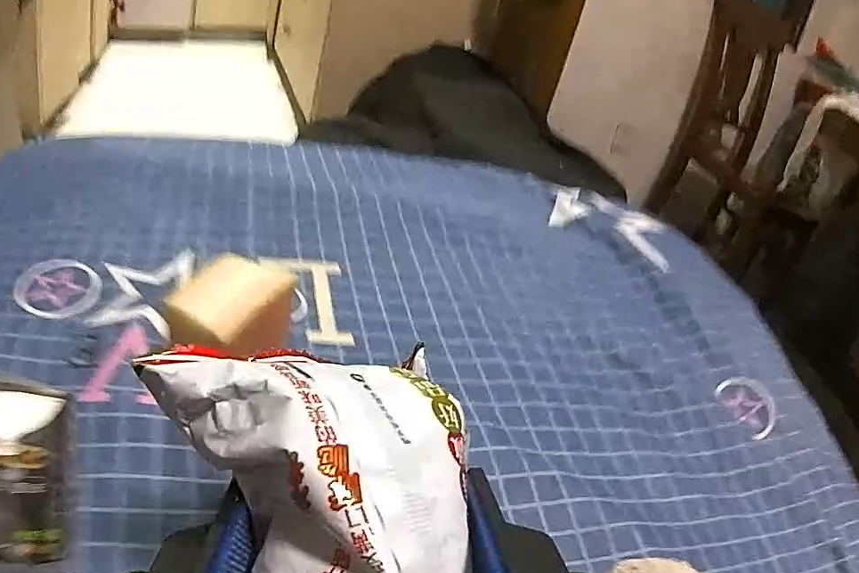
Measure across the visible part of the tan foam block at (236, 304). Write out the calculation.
Physical size ≈ 4.8 cm
Opposite edges: (169, 294), (289, 313)
Size in pixels = √((289 − 169)² + (313 − 294)²) = 121 px
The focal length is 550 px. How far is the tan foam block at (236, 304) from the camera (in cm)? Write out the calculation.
Depth = focal length × physical size / size in pixels = 550 × 4.8 / 121 = 21.8 cm
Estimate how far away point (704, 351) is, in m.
0.303
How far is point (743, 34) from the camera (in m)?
1.182
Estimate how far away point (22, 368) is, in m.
0.205
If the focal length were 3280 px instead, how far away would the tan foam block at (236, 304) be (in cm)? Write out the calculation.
Depth = focal length × physical size / size in pixels = 3280 × 4.8 / 121 = 130.1 cm
